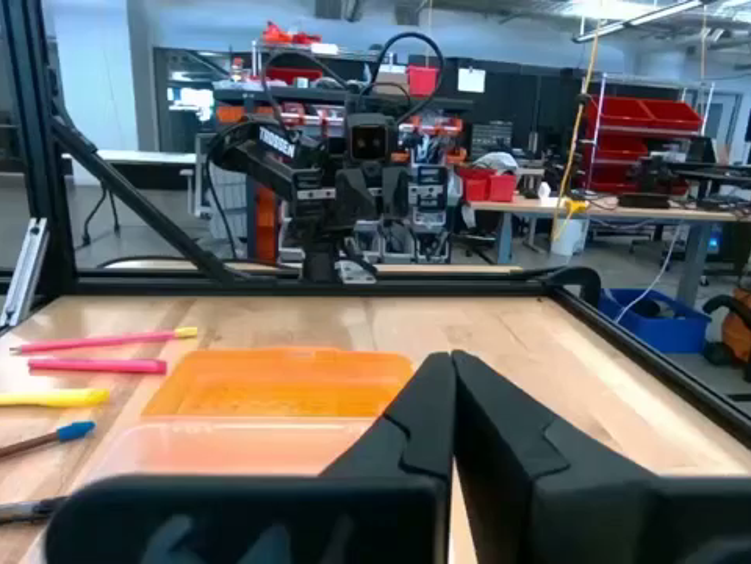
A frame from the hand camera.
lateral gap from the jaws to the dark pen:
Left by 10in
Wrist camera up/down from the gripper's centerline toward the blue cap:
Down
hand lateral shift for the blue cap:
Left by 11in
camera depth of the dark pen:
12in
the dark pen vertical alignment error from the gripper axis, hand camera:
Down by 8in
